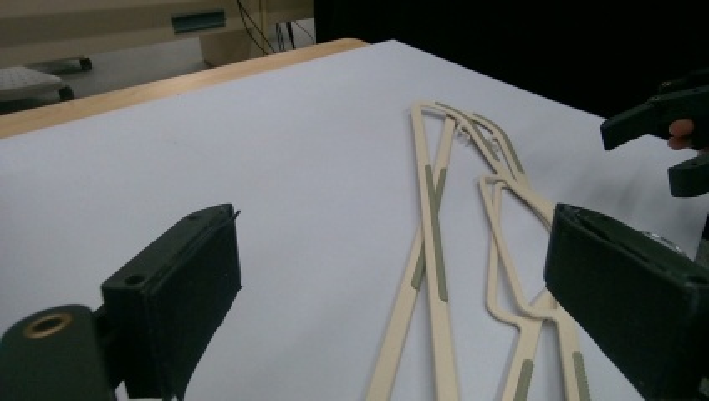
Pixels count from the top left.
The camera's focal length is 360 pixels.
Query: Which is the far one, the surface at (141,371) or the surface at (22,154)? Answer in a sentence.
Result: The surface at (22,154) is further away.
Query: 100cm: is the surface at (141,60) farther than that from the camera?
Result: yes
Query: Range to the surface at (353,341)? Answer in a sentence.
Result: It's 21.0cm away.
